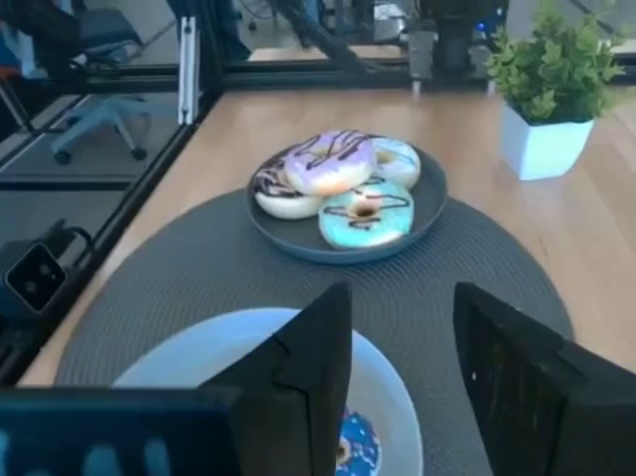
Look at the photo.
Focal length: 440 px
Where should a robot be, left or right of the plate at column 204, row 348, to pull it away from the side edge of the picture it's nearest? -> right
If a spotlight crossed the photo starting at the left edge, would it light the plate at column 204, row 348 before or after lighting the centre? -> before
